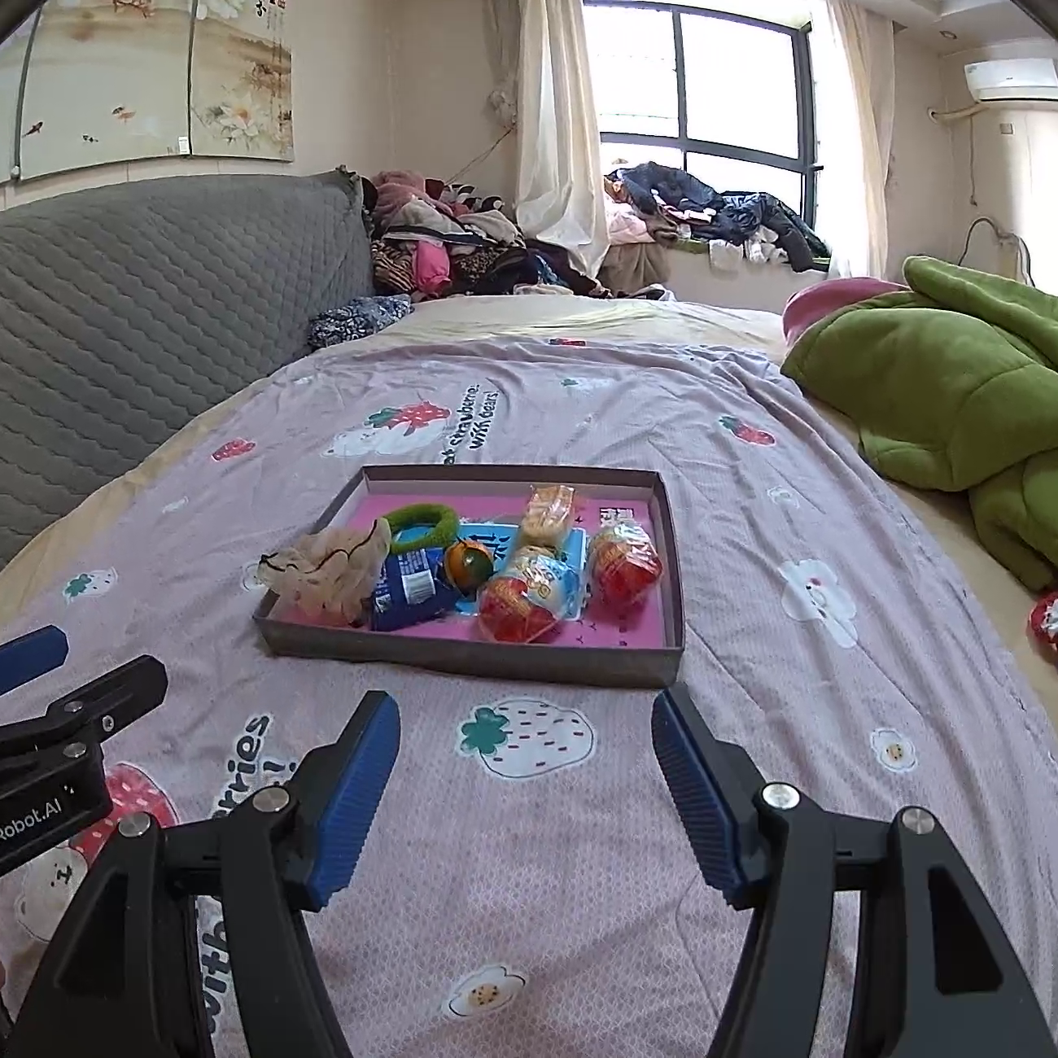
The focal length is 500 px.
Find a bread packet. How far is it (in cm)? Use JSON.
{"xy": [548, 509], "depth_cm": 41.4}
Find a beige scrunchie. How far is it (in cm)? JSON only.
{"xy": [319, 570], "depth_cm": 33.0}
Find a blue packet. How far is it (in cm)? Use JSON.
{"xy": [408, 591], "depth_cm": 34.4}
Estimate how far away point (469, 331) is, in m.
1.114
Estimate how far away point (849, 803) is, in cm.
20.9
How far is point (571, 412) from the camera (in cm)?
63.3
